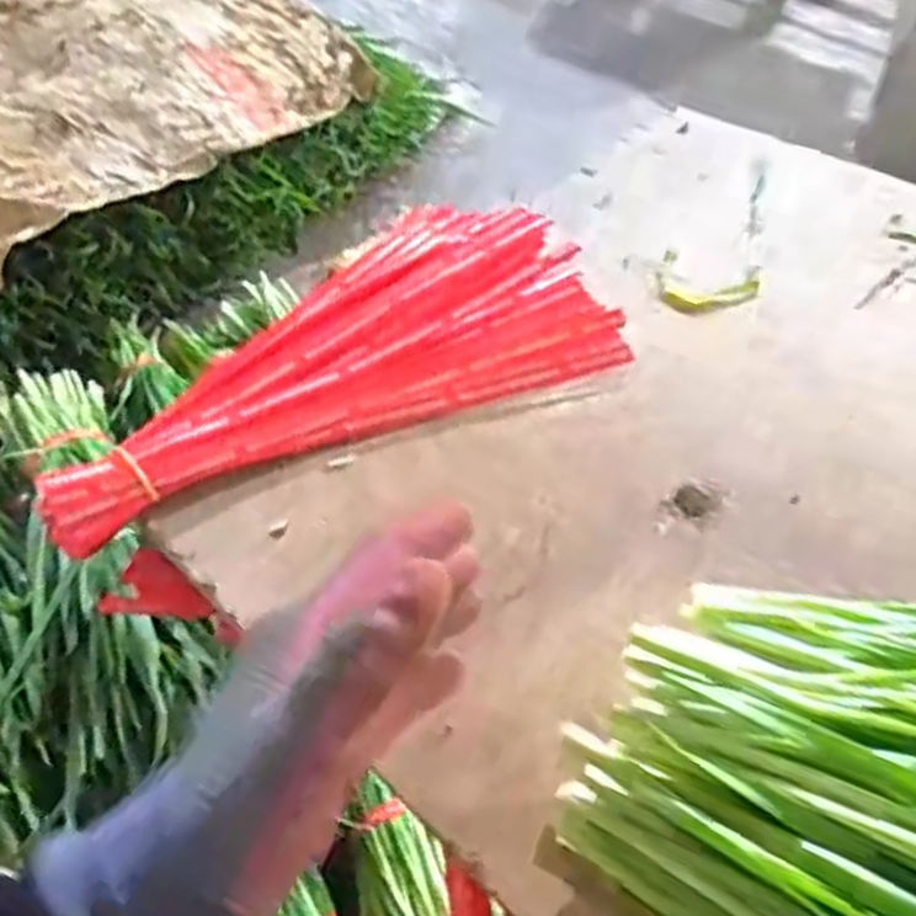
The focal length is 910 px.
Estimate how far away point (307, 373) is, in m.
0.491
